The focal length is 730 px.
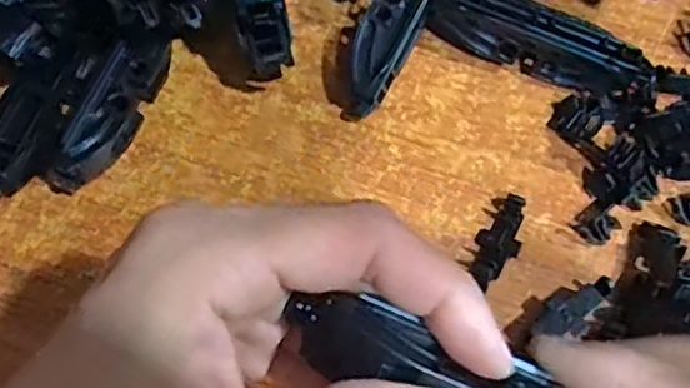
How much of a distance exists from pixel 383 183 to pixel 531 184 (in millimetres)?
52

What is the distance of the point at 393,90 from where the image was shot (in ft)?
0.90

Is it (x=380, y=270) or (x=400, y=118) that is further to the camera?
(x=400, y=118)

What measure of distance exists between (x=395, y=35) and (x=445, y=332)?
0.14 metres

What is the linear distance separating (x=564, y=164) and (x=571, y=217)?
2.1 centimetres

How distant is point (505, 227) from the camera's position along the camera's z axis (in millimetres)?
245

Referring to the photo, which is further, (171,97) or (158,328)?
(171,97)

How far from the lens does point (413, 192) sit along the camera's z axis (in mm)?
257

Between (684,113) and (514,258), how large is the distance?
0.08 meters

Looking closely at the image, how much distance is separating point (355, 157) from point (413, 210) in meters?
0.03

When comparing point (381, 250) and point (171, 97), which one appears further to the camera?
point (171, 97)

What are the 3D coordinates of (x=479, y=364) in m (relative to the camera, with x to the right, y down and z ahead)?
(0.027, 0.034, 0.147)

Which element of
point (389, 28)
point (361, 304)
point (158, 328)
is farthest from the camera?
point (389, 28)

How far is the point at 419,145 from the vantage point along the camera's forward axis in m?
0.26

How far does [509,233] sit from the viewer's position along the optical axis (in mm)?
244

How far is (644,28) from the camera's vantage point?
282mm

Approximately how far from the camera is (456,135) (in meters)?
0.27

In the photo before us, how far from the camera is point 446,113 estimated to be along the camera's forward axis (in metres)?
0.27

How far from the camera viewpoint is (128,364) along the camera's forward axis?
0.13 meters

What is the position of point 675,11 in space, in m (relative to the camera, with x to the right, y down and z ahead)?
(0.129, -0.071, 0.284)

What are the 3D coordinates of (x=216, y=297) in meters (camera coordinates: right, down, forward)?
(-0.023, 0.019, 0.132)

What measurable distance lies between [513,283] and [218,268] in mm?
135

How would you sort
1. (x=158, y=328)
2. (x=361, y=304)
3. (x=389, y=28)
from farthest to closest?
(x=389, y=28) > (x=361, y=304) > (x=158, y=328)
